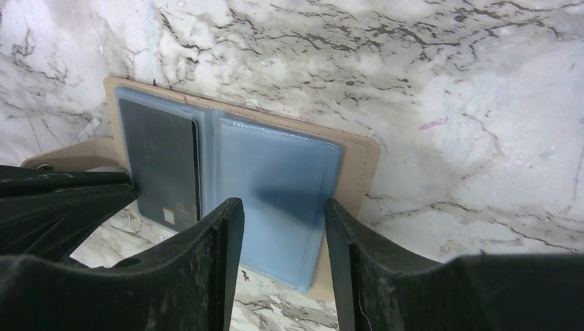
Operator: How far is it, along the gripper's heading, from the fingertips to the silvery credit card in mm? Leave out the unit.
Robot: 43
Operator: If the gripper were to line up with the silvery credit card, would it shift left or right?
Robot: left
